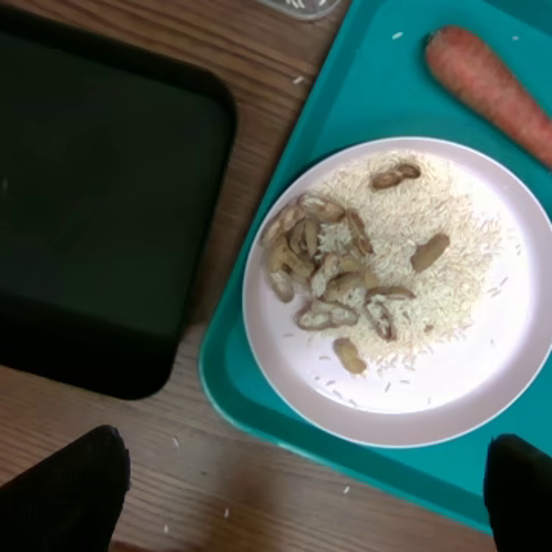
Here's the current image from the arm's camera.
### Along the approach axis only, how far from the fingertips to the round plate at (x=417, y=405), in inches? Tell me briefly.
7.1 inches forward.

### How far ahead along the tool axis is the carrot at (x=468, y=68) from the TCP, in inches? Tell me briefly.
8.1 inches in the pointing direction.

### How much lateral travel brings the tool tip in line with the carrot at (x=468, y=68), in inches? Tell me briefly.
Around 3.3 inches right.

### Up or down, going by the wrist camera, to point the end effector at the carrot at (x=468, y=68)? Tell me briefly.
The answer is up.

### Lateral shift needed to align the end effector with the round plate at (x=417, y=405), in inches? Tell me briefly.
I'd say 2.8 inches right.

